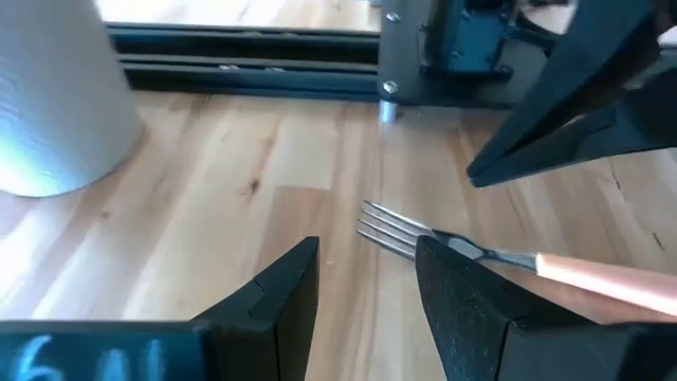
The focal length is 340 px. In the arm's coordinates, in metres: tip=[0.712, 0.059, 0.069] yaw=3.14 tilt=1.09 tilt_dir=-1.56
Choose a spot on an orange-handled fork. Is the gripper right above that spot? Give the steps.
Orange-handled fork: pixel (394, 230)
Spot straight below the gripper: (369, 331)
Gap right in the image ≈ 0.017 m
Gap up in the image ≈ 0.055 m
Image right, in the arm's axes = (cos(yaw), sin(yaw)) = (cos(3.14), sin(3.14)) = (-1.000, 0.002)
Image up, in the arm's axes = (-sin(yaw), cos(yaw)) = (-0.002, -1.000)
Move = gap right × image right + gap up × image up = 0.017 × (-1.000, 0.002) + 0.055 × (-0.002, -1.000) = (-0.017, -0.055) m
New position = tip + move = (0.712, 0.059) + (-0.017, -0.055) = (0.695, 0.004) m
Distance to move = √((-0.017)² + (-0.055)²) = 0.058 m
Lined up (within 0.02 m)? 0.058 ≥ 0.02, so no
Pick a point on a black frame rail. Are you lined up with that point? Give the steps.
Black frame rail: pixel (244, 48)
Spot straight below the gripper: (369, 331)
Gap right in the image ≈ -0.096 m
Gap up in the image ≈ 0.238 m
Image right, in the arm's axes = (cos(yaw), sin(yaw)) = (cos(3.14), sin(3.14)) = (-1.000, 0.002)
Image up, in the arm's axes = (-sin(yaw), cos(yaw)) = (-0.002, -1.000)
Move = gap right × image right + gap up × image up = -0.096 × (-1.000, 0.002) + 0.238 × (-0.002, -1.000) = (0.096, -0.238) m
New position = tip + move = (0.712, 0.059) + (0.096, -0.238) = (0.808, -0.179) m
Distance to move = √(0.096² + (-0.238)²) = 0.257 m
Lined up (within 0.02 m)? 0.257 ≥ 0.02, so no
